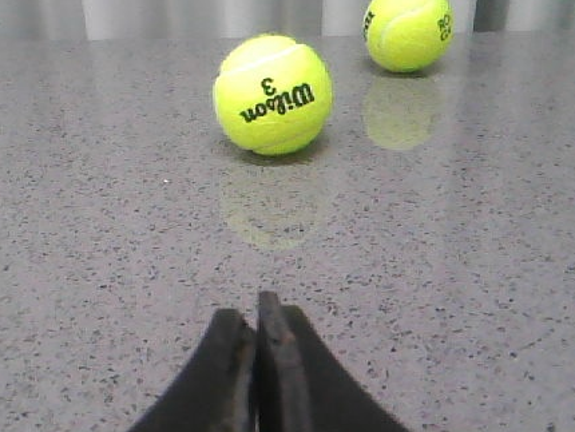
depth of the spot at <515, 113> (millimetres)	443
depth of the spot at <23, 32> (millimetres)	638
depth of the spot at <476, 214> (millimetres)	322
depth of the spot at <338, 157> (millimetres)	383
